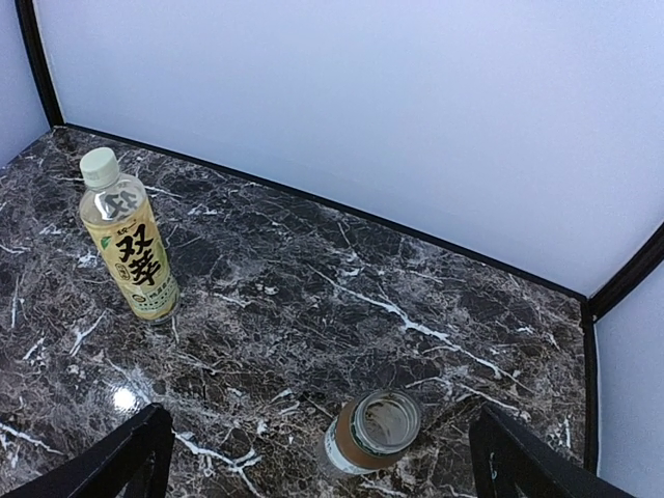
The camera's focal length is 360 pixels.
**Break down the path from the hand to the white label at [337, 459] into its three gripper-frame parts. (Unit: cm) Just the number. Use signs: + is left and up and forward.**
[-1.0, -12.9, +6.7]

**What's the planar correction from the current tool axis to the bottle at [116, 210], in cm? Just the number. Positive means left and up.**
[+16.4, +0.8]

**Robot, how far forward along the gripper's pointing direction is the bottle at [116, 210] from your fingertips, in cm? Just the number.**
17.5

